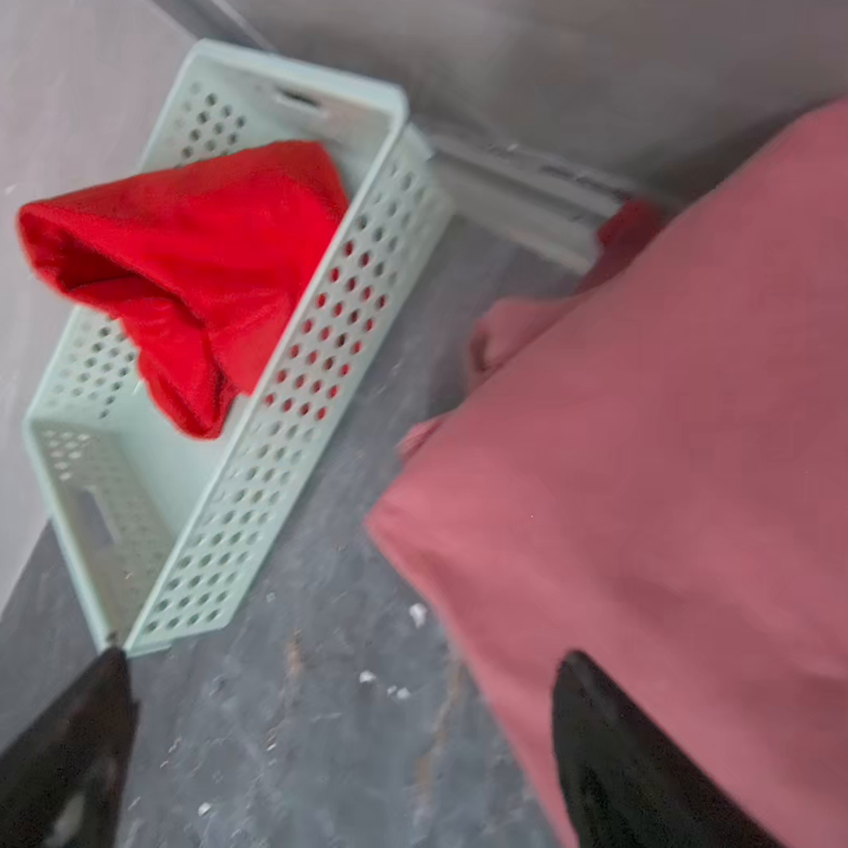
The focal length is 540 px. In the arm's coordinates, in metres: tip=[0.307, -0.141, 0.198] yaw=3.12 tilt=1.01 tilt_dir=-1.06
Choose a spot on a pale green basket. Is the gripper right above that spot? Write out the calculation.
Pale green basket: pixel (166, 506)
Spot straight below the gripper: (574, 623)
Error right in the image ≈ -0.339 m
Error up in the image ≈ 0.067 m
Image right, in the arm's axes = (cos(yaw), sin(yaw)) = (cos(3.12), sin(3.12)) = (-1.000, 0.022)
Image up, in the arm's axes = (-sin(yaw), cos(yaw)) = (-0.022, -1.000)
Move = error right * image right + error up * image up = -0.339 * (-1.000, 0.022) + 0.067 * (-0.022, -1.000) = (0.338, -0.074) m
New position = tip + move = (0.307, -0.141) + (0.338, -0.074) = (0.645, -0.215) m
Length of the move = sqrt(0.338^2 + (-0.074)^2) = 0.346 m
Lined up (within 0.02 m)? 0.346 >= 0.02, so no
